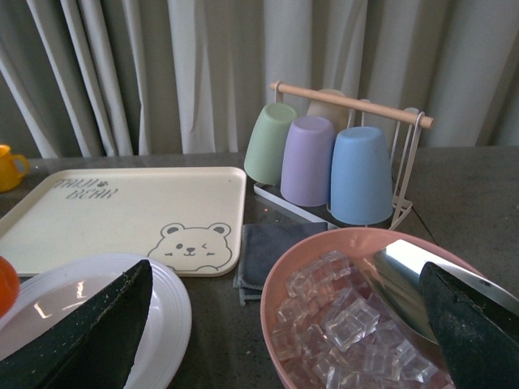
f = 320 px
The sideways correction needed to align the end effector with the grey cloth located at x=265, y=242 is 0.1cm left.
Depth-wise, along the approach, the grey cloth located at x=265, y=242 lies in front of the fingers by 26.8cm.
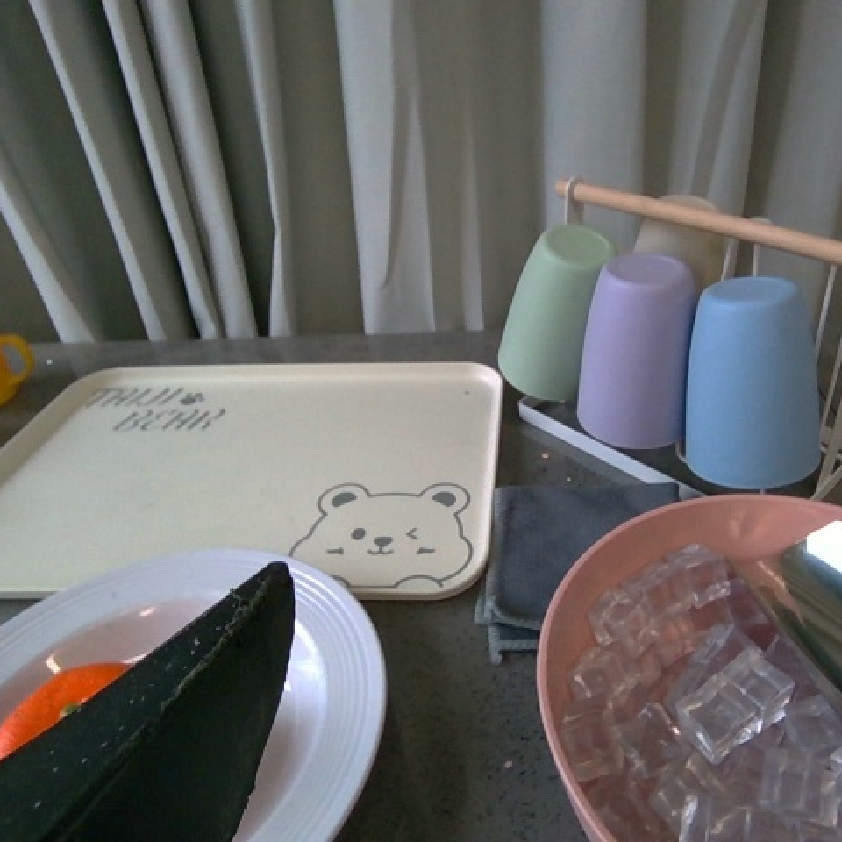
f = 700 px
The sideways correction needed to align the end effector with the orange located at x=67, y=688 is 19.4cm left.
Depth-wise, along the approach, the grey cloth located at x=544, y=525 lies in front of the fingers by 26.9cm.
